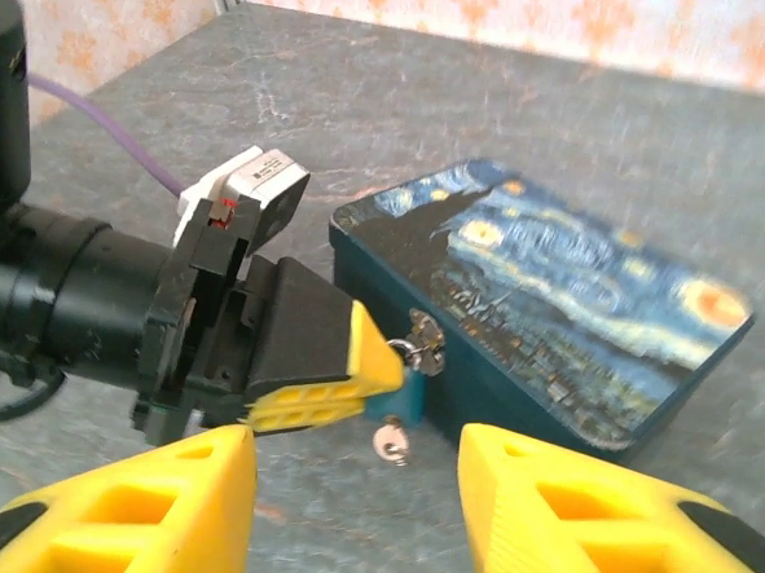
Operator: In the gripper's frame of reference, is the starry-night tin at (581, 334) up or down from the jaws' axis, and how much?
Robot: down: 5.3cm
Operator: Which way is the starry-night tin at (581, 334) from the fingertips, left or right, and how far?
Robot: right: 9.8cm
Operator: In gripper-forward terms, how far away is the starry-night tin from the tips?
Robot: 11.4cm
